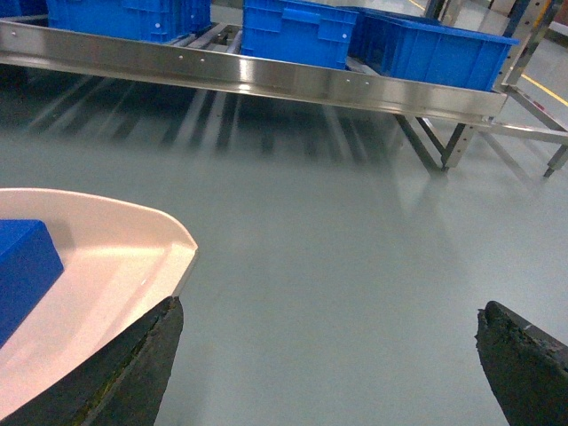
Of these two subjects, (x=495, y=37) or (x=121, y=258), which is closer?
(x=121, y=258)

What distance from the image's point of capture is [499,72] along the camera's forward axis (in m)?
1.109

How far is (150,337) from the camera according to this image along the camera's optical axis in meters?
0.081

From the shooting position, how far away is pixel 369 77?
41.64 inches

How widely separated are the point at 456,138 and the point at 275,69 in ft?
2.677

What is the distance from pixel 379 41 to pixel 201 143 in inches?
28.92

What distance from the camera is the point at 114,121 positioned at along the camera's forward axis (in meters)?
1.336

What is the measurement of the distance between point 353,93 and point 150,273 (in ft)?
3.205

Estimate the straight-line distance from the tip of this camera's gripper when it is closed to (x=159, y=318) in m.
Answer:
0.043

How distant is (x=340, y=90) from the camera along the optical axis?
42.48 inches

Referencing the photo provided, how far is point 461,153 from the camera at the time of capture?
1.435 meters

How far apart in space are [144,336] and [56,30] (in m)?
1.126

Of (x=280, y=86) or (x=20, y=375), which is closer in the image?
(x=20, y=375)

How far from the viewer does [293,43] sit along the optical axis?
1.049 m

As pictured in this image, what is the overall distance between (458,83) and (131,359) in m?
1.289

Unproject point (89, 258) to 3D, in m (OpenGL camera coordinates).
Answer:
(-0.151, -0.029, -0.266)

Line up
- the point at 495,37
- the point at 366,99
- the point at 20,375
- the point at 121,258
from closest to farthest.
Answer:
the point at 20,375 → the point at 121,258 → the point at 495,37 → the point at 366,99

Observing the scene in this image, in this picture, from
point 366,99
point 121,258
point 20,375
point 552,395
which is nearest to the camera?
point 552,395

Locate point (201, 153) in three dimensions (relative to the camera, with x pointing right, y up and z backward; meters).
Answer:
(-0.311, 0.237, -1.249)

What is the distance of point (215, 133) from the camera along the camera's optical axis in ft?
4.515

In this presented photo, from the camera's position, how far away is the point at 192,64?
994 mm

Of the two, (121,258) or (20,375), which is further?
(121,258)

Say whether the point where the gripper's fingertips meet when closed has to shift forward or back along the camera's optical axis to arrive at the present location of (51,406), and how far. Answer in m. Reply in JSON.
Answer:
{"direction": "back", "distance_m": 0.038}

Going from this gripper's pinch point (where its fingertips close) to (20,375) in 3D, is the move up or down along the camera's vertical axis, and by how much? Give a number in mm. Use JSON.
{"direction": "down", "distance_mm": 63}

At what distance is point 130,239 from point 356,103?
0.950 meters

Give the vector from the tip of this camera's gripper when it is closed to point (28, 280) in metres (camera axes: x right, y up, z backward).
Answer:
(-0.177, -0.016, -0.126)

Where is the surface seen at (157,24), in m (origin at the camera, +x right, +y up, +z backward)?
(-0.381, 0.567, -1.020)
